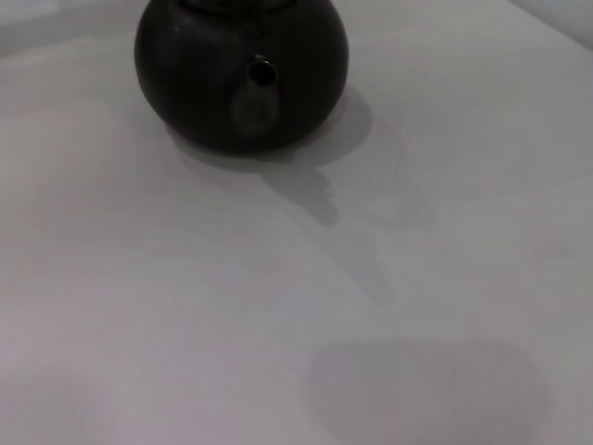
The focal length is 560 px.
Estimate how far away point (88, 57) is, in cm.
44.8
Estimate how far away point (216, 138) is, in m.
0.328
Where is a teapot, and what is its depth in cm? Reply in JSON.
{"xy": [246, 90], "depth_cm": 27.7}
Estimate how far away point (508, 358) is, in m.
0.252
